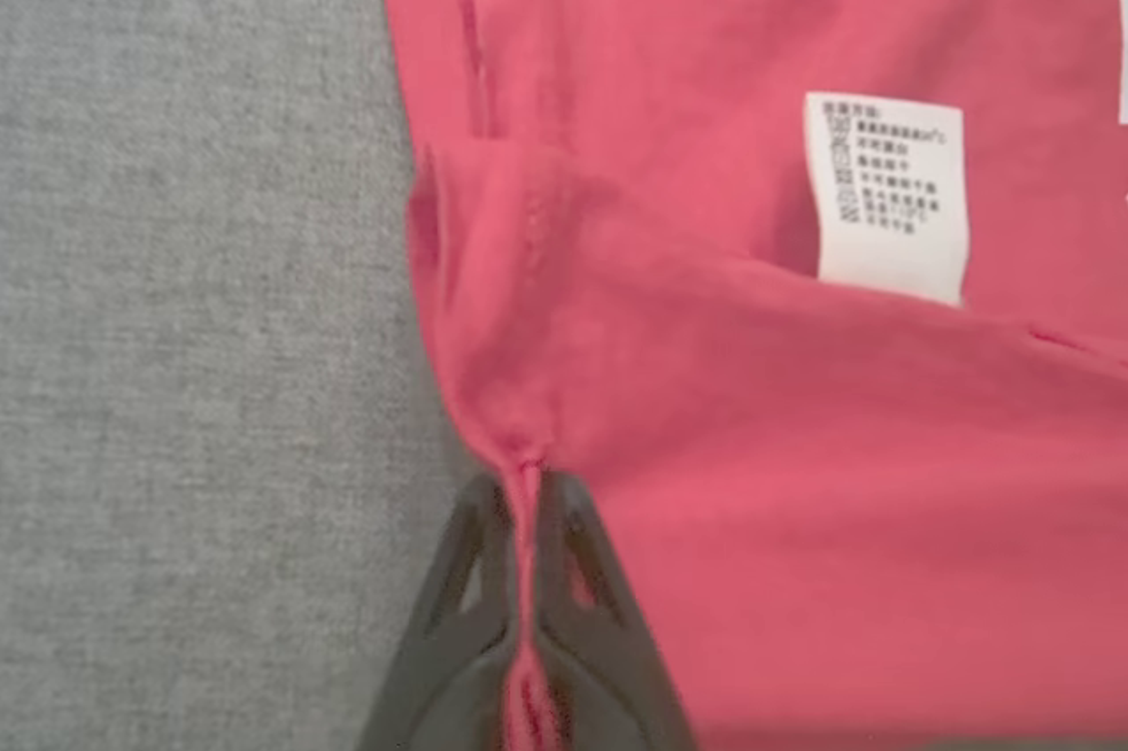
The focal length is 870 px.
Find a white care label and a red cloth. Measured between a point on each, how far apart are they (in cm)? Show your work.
White care label: pixel (884, 192), depth ≈ 13.0 cm
Red cloth: pixel (985, 510), depth ≈ 13.3 cm
Difference across the image ≈ 5.2 cm
Depth difference = 13.3 − 13.0 = 0.3 cm
Total distance = √(difference across the image² + depth difference²) = √(5.2² + 0.3²) = 5.2 cm
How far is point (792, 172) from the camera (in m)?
0.142
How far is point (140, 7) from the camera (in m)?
0.133
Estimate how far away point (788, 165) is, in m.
0.142
